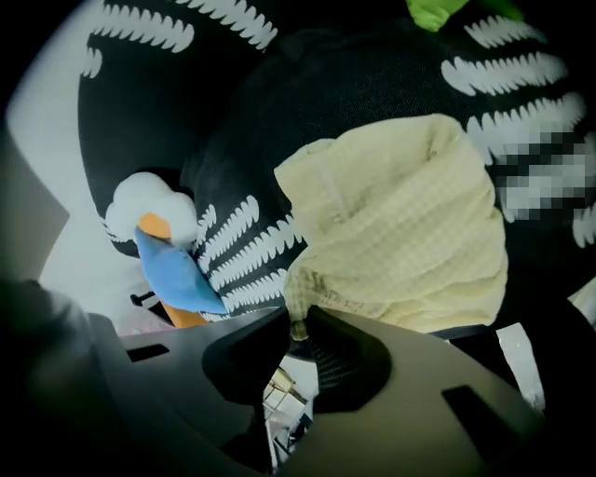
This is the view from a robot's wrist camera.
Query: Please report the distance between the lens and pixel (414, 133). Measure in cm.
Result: 10.3
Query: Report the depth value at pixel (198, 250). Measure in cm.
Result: 33.0
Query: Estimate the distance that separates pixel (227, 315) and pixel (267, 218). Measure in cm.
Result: 38.5
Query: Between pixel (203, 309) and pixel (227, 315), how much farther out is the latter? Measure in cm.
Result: 5.6
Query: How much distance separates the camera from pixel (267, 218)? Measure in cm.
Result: 21.5
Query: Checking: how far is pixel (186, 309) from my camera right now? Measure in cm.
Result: 32.6
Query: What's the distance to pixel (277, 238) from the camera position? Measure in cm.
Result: 21.5
